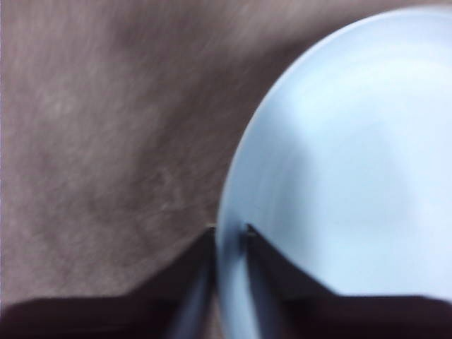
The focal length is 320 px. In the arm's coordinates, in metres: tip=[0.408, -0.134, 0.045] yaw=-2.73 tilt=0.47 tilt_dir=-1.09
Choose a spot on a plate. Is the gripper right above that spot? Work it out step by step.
Plate: at (340, 176)
Where the gripper would land: (231, 233)
Offset right in the image ~ 0.054 m
Offset up in the image ~ 0.026 m
Image right, in the arm's axes = (cos(yaw), sin(yaw)) = (cos(-2.73), sin(-2.73)) = (-0.916, -0.400)
Image up, in the arm's axes = (-sin(yaw), cos(yaw)) = (0.400, -0.916)
Move = offset right * image right + offset up * image up = 0.054 * (-0.916, -0.400) + 0.026 * (0.400, -0.916) = (-0.039, -0.045) m
Target = tip + move = (0.408, -0.134) + (-0.039, -0.045) = (0.369, -0.179) m
Distance to move = sqrt((-0.039)**2 + (-0.045)**2) = 0.060 m
Lined up (within 0.02 m)? 0.060 >= 0.02, so no
